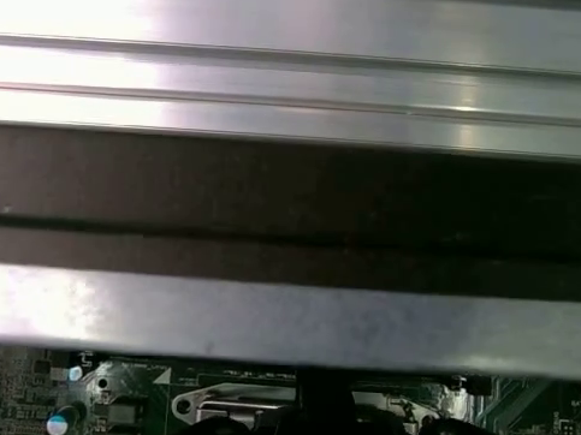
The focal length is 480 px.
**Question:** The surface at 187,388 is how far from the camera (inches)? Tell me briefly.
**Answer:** The surface at 187,388 is at a depth of 7.3 inches.

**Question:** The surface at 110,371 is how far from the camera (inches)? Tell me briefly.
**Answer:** The surface at 110,371 is at a depth of 7.3 inches.

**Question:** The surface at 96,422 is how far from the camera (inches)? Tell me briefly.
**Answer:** The surface at 96,422 is at a depth of 7.3 inches.

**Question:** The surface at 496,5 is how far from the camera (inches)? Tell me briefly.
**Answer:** The surface at 496,5 is at a depth of 8.6 inches.

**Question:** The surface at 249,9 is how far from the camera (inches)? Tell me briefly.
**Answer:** The surface at 249,9 is at a depth of 8.6 inches.

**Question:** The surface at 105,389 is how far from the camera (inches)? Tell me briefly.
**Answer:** The surface at 105,389 is at a depth of 7.3 inches.

